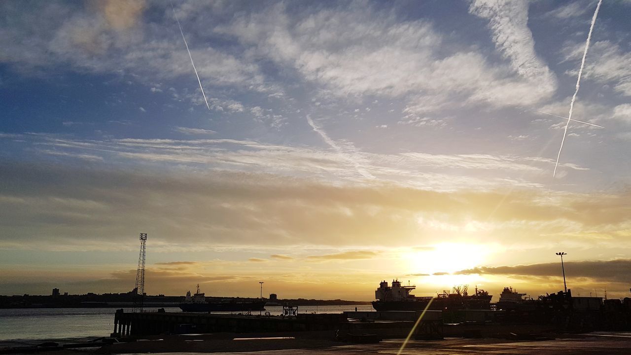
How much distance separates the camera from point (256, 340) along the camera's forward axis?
41250 millimetres

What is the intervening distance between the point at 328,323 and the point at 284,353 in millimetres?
33686

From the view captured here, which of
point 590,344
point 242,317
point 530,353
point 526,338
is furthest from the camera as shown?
point 242,317

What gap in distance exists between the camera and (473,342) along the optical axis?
3769 cm

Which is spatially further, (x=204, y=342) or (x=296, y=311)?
(x=296, y=311)

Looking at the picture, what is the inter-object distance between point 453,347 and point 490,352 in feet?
16.4

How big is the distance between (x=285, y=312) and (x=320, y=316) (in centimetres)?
912

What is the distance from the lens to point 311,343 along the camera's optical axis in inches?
1455

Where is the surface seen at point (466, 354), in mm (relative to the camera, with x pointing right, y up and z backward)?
(9700, -11378, -27000)

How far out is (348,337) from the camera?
3978cm

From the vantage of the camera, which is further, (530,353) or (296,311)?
(296,311)

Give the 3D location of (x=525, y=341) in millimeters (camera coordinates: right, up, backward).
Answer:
(20075, -15735, -40250)

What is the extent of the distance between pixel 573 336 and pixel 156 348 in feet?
149

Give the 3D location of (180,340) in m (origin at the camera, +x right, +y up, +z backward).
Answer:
(-12.75, -15.40, -39.62)

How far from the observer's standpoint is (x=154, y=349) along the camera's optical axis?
32.1 metres

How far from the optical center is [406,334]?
46.9 metres

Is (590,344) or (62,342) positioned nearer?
(590,344)

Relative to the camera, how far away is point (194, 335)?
46.9 metres

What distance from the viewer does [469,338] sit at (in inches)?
1720

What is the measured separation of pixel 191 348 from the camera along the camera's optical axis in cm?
3244

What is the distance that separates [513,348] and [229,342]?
2366 centimetres

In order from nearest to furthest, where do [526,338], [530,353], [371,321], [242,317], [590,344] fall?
[530,353], [590,344], [526,338], [371,321], [242,317]

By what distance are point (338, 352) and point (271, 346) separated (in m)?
8.31
